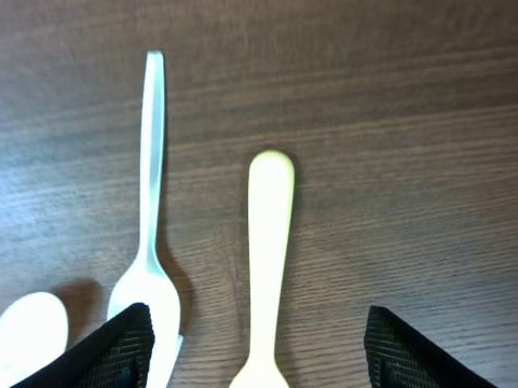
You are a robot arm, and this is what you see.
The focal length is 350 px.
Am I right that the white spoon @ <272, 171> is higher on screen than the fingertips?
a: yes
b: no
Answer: a
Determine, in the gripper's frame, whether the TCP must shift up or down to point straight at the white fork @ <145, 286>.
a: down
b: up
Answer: a
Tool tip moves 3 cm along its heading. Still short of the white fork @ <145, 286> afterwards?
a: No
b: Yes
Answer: b
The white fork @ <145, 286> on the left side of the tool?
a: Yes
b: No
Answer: a
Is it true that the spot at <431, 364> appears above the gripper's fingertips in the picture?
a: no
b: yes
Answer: a
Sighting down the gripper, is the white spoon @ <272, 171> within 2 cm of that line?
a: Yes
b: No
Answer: a
